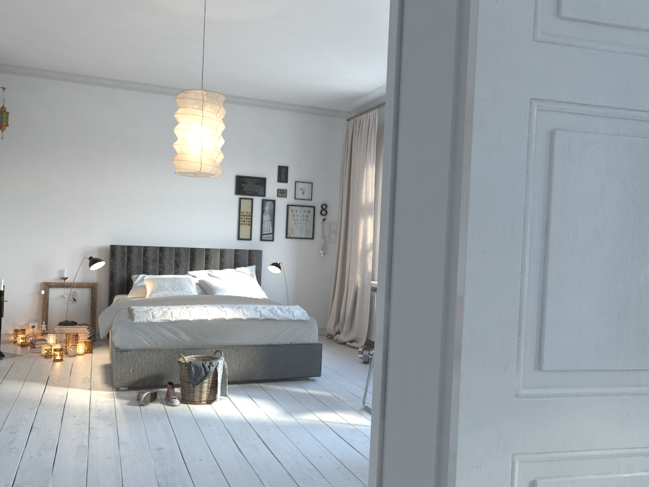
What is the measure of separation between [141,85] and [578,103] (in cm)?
578

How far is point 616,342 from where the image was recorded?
1187mm

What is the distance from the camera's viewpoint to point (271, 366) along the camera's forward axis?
4.60m

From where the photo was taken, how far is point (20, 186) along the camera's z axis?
5.81 meters

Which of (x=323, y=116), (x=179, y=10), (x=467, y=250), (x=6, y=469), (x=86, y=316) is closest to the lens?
(x=467, y=250)

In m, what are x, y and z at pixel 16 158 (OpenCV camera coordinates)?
(-3.17, -0.98, 5.79)

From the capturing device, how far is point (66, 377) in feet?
14.8

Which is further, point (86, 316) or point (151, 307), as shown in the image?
point (86, 316)

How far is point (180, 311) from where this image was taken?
4414mm

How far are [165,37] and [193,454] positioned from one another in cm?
336

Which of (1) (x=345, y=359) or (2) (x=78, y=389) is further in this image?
(1) (x=345, y=359)

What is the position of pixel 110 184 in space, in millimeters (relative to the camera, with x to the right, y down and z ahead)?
(-2333, -759, 6129)

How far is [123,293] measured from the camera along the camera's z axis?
6068mm

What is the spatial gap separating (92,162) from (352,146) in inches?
114

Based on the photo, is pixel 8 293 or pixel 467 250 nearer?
pixel 467 250

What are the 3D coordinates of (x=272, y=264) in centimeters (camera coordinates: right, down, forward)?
(-57, 12, 620)

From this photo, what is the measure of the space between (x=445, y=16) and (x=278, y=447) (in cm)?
262

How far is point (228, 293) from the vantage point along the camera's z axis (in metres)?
5.81

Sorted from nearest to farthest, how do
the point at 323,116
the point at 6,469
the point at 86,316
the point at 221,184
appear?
the point at 6,469, the point at 86,316, the point at 221,184, the point at 323,116

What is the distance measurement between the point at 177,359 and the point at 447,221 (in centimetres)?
320

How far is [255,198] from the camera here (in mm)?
6740

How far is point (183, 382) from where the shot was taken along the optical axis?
3965mm

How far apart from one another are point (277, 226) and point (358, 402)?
10.4ft
